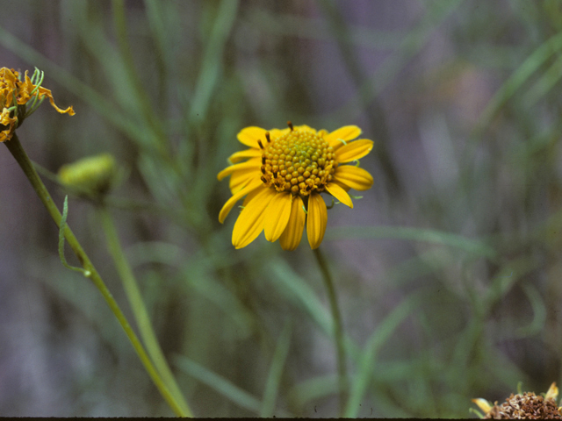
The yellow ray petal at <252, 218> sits 6.3 cm from the camera.
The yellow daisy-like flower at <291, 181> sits 6.5 cm from the camera.
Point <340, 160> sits 6.8 cm from the camera.
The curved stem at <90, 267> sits 6.0 cm from the camera.
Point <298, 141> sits 6.8 cm from the camera.
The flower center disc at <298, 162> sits 6.5 cm from the camera.
